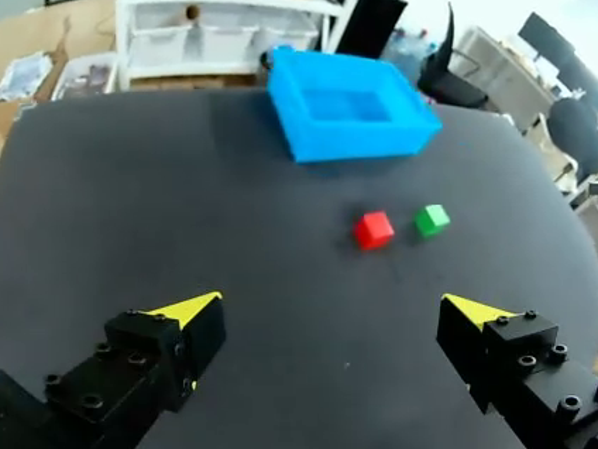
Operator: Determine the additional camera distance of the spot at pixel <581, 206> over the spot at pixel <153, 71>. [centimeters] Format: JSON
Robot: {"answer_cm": 41.0}
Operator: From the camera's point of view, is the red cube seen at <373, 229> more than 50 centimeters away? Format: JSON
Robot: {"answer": false}
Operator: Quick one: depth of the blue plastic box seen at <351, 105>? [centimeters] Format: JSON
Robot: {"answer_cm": 47.0}
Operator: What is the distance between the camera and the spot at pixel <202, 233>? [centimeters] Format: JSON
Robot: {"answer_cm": 29.3}
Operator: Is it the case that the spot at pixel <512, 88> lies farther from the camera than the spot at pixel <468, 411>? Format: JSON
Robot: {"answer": true}
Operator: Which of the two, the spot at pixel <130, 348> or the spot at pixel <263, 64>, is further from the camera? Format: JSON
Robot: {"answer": "spot at pixel <263, 64>"}
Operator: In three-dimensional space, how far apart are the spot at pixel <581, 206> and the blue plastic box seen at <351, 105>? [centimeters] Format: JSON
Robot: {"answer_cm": 255.8}
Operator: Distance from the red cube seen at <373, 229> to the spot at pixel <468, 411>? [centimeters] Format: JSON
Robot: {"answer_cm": 25.3}
